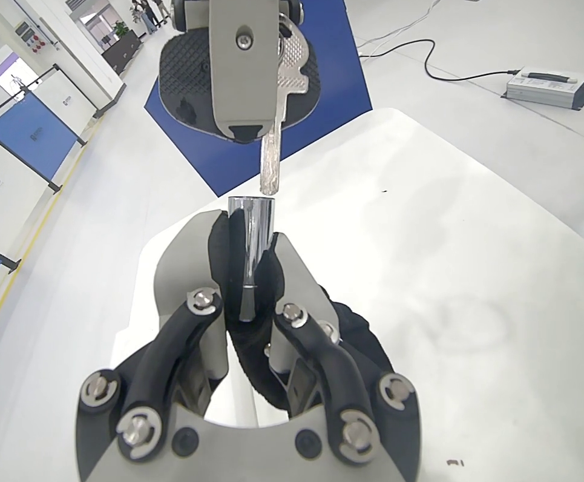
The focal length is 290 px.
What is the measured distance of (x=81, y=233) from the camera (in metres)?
2.368

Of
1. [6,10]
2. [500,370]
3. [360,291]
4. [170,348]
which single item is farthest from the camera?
[6,10]

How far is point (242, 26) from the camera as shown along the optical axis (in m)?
0.079

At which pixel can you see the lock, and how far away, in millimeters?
(255, 225), 111 millimeters

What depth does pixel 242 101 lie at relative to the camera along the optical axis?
0.089m

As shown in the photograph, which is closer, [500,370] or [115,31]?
[500,370]

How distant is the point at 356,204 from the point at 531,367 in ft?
0.888

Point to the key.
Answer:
(274, 159)

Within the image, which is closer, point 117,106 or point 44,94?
point 44,94

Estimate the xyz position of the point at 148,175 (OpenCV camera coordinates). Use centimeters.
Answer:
(-130.1, -60.1, 247.7)

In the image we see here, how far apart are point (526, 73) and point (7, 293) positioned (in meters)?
3.969

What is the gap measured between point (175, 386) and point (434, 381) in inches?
10.96

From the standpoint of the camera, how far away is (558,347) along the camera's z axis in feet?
0.840

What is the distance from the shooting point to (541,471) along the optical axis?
0.212 metres

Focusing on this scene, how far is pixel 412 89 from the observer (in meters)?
1.649

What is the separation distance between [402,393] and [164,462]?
0.058 metres

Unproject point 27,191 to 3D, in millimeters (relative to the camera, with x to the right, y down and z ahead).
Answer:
(-3317, -627, 3124)

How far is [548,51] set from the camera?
54.62 inches

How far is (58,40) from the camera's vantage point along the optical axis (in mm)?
4414
